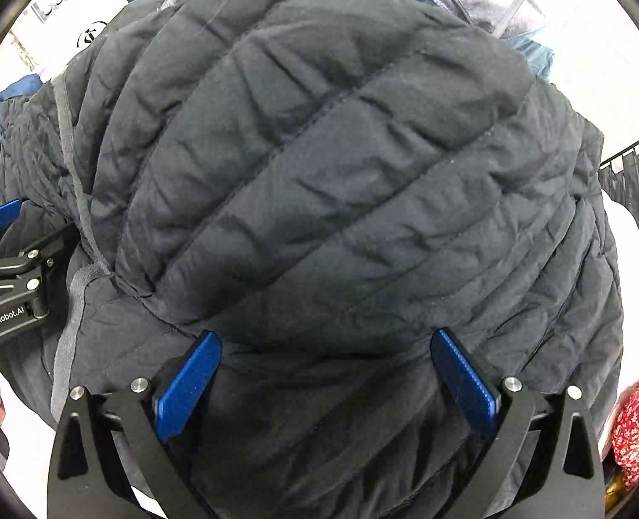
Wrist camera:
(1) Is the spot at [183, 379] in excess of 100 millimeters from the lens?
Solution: No.
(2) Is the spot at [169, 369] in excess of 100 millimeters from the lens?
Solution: No.
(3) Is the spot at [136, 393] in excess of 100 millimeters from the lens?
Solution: No.
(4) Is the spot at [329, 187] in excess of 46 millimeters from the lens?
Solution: Yes.
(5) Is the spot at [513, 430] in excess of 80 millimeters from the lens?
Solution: No.
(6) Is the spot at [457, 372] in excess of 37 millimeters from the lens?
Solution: Yes.
